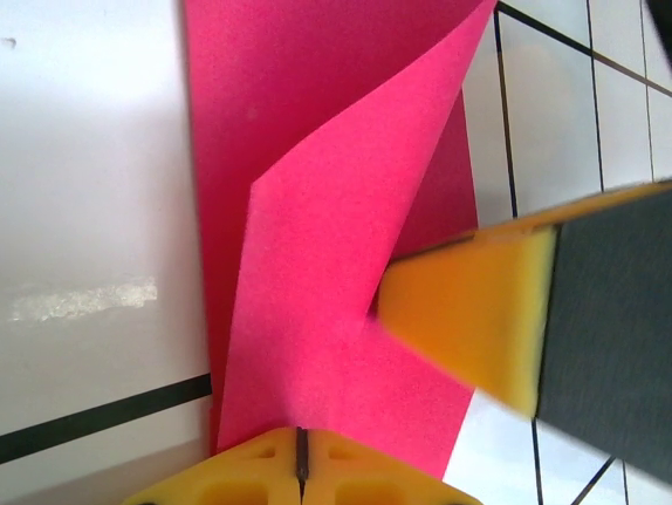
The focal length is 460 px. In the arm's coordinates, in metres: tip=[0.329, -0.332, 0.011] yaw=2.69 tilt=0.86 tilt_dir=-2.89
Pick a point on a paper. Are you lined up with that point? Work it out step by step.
Paper: at (324, 100)
Spot straight below the gripper: (288, 448)
Gap right in the image ≈ 0.008 m
Gap up in the image ≈ 0.076 m
Image right, in the arm's axes = (cos(yaw), sin(yaw)) = (cos(2.69), sin(2.69)) = (-0.900, 0.436)
Image up, in the arm's axes = (-sin(yaw), cos(yaw)) = (-0.436, -0.900)
Move = gap right × image right + gap up × image up = 0.008 × (-0.900, 0.436) + 0.076 × (-0.436, -0.900) = (-0.040, -0.065) m
New position = tip + move = (0.329, -0.332) + (-0.040, -0.065) = (0.289, -0.397) m
Distance to move = √((-0.040)² + (-0.065)²) = 0.076 m
Lined up (within 0.02 m)? 0.076 ≥ 0.02, so no
